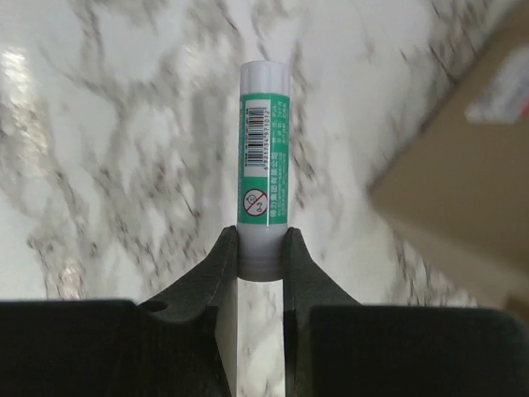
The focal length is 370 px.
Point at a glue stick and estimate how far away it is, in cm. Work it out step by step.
Location: (262, 218)
Endpoints: (261, 281), (265, 61)
Apparent size = √((265 − 261)² + (281 − 61)²) = 220 px
Actual size ≈ 8.0 cm
Depth = focal length × actual size ÷ apparent size = 370 × 8.0 ÷ 220 = 13.5 cm
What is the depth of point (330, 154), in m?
0.239
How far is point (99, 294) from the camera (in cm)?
20.7
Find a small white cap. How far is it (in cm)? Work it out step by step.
Location: (264, 76)
Endpoints: (241, 77), (289, 78)
Apparent size = √((289 − 241)² + (78 − 77)²) = 48 px
Actual size ≈ 1.8 cm
Depth = focal length × actual size ÷ apparent size = 370 × 1.8 ÷ 48 = 13.9 cm
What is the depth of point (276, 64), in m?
0.133
